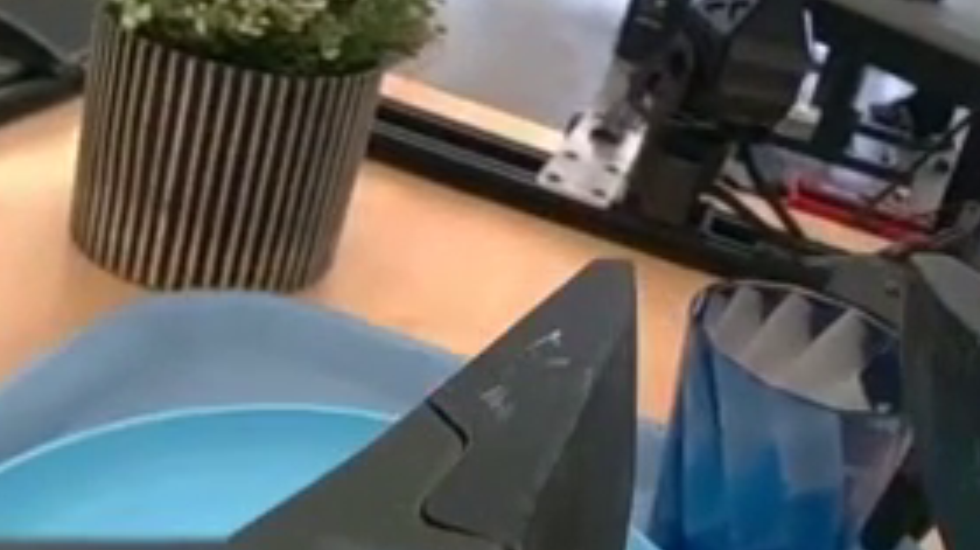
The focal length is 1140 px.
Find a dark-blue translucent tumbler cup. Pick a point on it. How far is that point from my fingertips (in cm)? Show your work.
Where the fingertips would meet: at (762, 325), depth ≈ 11.0 cm
Dark-blue translucent tumbler cup: at (782, 446), depth ≈ 38.3 cm
Ahead = object depth − fingertip depth = 38.3 − 11.0 = 27.3 cm
Right of the fingertips ≈ 3.2 cm
Down from the fingertips ≈ 8.9 cm
Straight-line distance = √(ahead² + right² + down²) = √(27.3² + 3.2² + 8.9²) = 28.9 cm
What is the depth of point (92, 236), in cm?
53.7
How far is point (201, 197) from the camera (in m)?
0.518
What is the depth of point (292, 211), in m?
0.544
